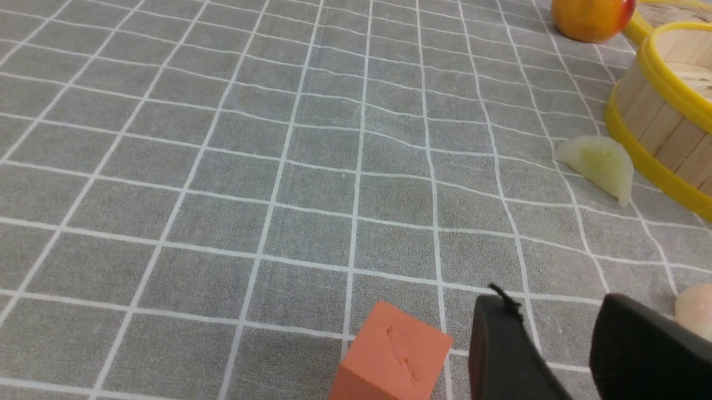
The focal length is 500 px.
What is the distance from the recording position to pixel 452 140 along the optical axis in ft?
1.188

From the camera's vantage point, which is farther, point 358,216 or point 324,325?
point 358,216

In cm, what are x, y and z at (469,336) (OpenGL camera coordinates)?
(5.3, -6.4, -24.5)

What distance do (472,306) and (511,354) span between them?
0.581 feet

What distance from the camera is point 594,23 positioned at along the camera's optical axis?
51.2cm

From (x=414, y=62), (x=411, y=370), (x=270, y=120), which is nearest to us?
(x=411, y=370)

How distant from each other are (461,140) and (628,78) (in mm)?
164

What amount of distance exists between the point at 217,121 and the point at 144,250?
4.46 inches

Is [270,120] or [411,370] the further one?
[270,120]

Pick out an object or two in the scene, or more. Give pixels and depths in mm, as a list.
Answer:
- orange cube (392, 361): 187 mm

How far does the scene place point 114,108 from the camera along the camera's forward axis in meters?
0.318

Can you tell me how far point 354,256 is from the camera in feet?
0.875

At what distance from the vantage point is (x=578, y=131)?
1.333 ft

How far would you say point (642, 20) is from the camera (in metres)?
0.575

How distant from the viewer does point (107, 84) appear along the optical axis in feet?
1.100

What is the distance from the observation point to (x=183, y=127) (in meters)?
0.317

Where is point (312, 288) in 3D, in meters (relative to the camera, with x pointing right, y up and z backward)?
(-0.023, -0.041, -0.247)
